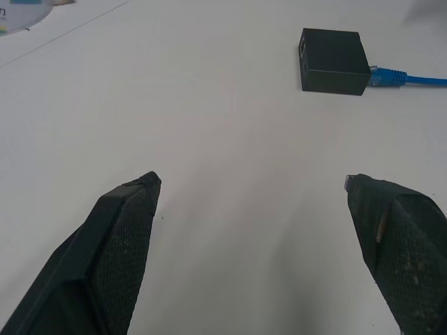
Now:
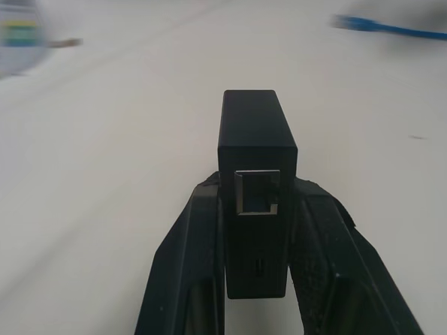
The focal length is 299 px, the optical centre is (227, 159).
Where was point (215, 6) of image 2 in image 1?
out of view
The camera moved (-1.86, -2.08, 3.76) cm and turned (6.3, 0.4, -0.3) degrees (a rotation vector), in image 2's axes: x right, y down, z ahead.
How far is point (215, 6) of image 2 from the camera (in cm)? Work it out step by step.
In image 1: out of view, so can't triangulate
Depth ≈ 38.0 cm
